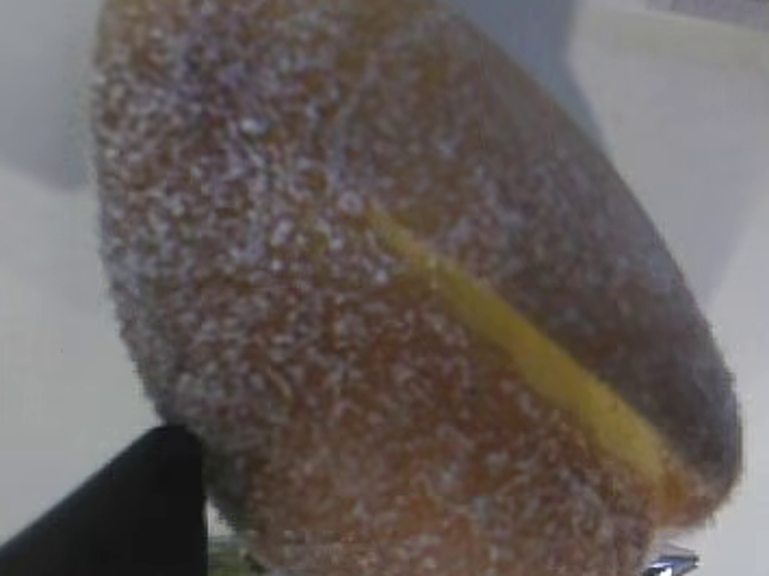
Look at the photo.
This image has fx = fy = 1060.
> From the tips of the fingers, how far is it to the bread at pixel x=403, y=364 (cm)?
2.7
